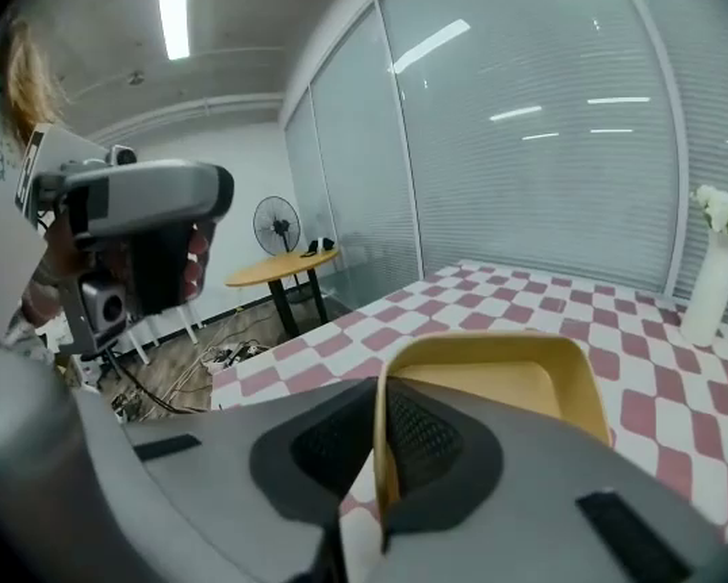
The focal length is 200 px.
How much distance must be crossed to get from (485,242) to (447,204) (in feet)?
0.81

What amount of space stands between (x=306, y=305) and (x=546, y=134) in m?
2.71

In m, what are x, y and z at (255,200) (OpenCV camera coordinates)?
(-1.542, -1.235, 2.541)

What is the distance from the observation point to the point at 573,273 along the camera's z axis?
0.48 meters

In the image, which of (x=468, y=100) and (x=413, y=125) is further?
(x=413, y=125)

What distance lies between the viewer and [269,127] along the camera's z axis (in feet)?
7.61

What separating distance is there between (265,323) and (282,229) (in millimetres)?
1211

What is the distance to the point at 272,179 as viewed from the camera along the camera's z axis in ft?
8.40

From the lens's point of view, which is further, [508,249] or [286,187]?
[286,187]

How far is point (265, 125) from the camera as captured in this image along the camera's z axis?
2.28 metres

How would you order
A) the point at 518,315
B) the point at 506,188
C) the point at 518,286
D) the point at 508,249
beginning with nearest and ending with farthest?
the point at 518,315 → the point at 518,286 → the point at 506,188 → the point at 508,249

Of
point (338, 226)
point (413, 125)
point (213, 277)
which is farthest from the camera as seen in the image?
point (213, 277)

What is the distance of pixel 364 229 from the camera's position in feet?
4.86

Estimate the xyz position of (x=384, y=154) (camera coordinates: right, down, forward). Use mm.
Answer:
(107, -780, 1015)

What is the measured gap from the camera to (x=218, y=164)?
7.060ft

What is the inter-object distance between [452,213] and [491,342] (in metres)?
0.86

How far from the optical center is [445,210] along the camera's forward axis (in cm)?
84.9

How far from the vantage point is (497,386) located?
118 millimetres

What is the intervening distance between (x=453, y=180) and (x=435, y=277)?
1.475 feet

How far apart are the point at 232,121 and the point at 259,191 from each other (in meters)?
1.12

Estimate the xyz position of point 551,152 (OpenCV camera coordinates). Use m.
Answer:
(0.586, -0.440, 0.401)

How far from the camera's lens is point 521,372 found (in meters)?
0.12

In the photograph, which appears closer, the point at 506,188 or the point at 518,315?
the point at 518,315
